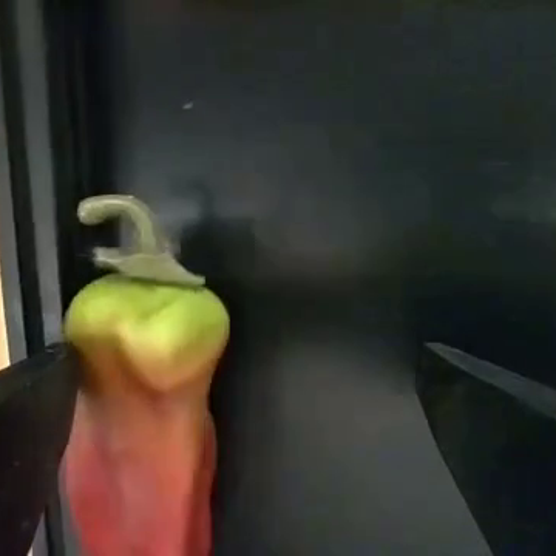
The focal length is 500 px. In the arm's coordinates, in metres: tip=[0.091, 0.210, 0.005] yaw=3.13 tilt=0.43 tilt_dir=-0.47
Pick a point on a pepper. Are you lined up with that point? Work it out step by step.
Pepper: at (145, 318)
Where the gripper would land: (269, 354)
Error right in the picture: about -0.017 m
Error up in the picture: about 0.014 m
Picture right, in the arm's axes = (cos(yaw), sin(yaw)) = (cos(3.13), sin(3.13)) = (-1.000, 0.012)
Picture up, in the arm's axes = (-sin(yaw), cos(yaw)) = (-0.012, -1.000)
Move = error right * picture right + error up * picture up = -0.017 * (-1.000, 0.012) + 0.014 * (-0.012, -1.000) = (0.017, -0.014) m
Target = tip + move = (0.091, 0.210) + (0.017, -0.014) = (0.108, 0.196) m
Distance to move = sqrt(0.017^2 + (-0.014)^2) = 0.022 m
Lined up (within 0.02 m)? 0.022 >= 0.02, so no
